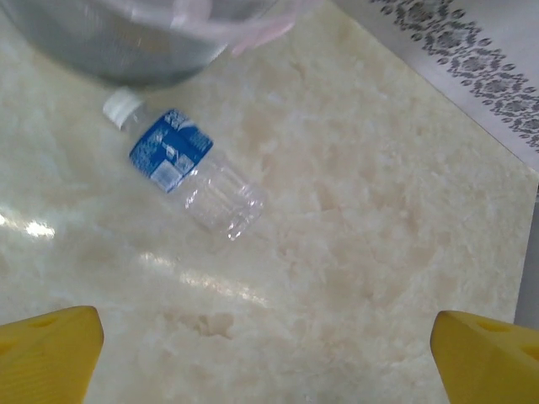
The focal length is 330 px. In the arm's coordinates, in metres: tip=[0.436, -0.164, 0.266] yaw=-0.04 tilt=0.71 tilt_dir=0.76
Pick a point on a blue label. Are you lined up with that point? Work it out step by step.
Blue label: pixel (171, 149)
Where the gripper would land if lowered vertically: (128, 247)
Offset right in the picture: about 0.023 m
Offset up in the picture: about 0.084 m
Picture right, in the arm's axes = (cos(yaw), sin(yaw)) = (cos(-0.04), sin(-0.04)) = (0.999, -0.040)
Picture up, in the arm's axes = (-sin(yaw), cos(yaw)) = (0.040, 0.999)
Move = offset right * picture right + offset up * picture up = 0.023 * (0.999, -0.040) + 0.084 * (0.040, 0.999) = (0.026, 0.083) m
Target = tip + move = (0.436, -0.164) + (0.026, 0.083) = (0.462, -0.081) m
Length of the move = sqrt(0.026^2 + 0.083^2) = 0.087 m
Lined up (within 0.02 m)? 0.087 >= 0.02, so no
